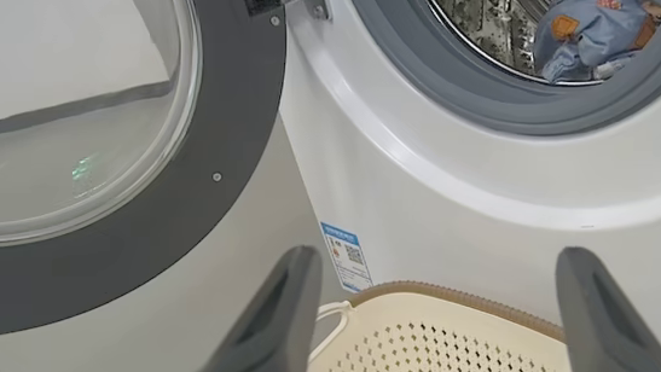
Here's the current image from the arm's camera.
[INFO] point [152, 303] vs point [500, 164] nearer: Point [500, 164].
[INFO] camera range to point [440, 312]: 0.56 m.
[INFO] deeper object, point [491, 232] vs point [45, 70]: Point [491, 232].
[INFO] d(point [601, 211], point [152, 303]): 0.65 m.
